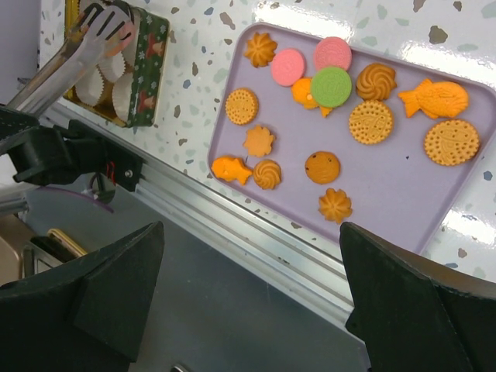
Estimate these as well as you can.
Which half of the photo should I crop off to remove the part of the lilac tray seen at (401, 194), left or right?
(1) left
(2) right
2
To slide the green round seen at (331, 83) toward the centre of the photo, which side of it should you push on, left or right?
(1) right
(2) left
1
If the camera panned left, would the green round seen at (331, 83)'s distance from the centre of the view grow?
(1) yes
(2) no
1
